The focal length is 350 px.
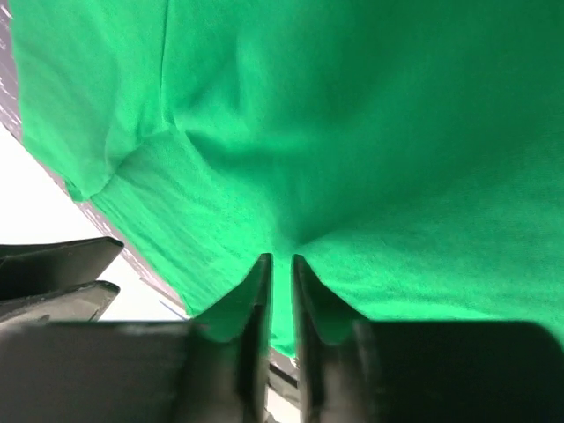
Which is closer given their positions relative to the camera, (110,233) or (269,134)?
(269,134)

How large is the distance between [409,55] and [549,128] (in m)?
0.03

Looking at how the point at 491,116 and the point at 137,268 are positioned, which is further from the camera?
the point at 137,268

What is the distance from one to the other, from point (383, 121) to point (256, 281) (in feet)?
0.20

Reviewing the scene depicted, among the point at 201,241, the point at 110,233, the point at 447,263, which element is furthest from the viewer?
the point at 110,233

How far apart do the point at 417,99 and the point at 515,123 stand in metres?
0.02

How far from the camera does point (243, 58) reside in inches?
4.23

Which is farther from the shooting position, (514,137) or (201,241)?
(201,241)

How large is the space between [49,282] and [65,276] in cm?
1.1

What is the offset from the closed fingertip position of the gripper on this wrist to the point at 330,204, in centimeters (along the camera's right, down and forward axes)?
(2.0, -2.3, -1.4)

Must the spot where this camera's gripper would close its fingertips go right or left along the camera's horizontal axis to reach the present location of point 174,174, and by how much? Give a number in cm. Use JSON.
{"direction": "left", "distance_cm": 6.8}

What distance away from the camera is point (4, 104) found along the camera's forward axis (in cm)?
42.1

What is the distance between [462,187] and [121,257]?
780 millimetres

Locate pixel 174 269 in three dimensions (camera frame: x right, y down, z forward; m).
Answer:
(-0.139, 0.067, 0.428)

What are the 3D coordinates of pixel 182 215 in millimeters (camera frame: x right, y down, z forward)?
(-79, 0, 265)

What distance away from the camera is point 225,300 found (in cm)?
9.3

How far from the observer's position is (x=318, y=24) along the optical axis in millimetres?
86

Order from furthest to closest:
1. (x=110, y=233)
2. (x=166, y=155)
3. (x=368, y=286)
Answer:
(x=110, y=233) → (x=166, y=155) → (x=368, y=286)

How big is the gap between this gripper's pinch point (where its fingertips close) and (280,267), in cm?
6.1

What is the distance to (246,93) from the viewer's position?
0.12 m

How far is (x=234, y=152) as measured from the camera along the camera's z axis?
0.463 ft

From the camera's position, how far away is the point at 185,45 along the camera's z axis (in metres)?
0.12

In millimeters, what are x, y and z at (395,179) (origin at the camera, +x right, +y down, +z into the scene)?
(34, -11, 107)

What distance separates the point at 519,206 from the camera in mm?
86

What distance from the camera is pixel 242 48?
105mm

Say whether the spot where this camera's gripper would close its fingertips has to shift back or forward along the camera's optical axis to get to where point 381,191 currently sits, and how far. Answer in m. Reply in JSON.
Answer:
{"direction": "back", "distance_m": 0.035}

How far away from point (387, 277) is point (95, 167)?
0.924 ft
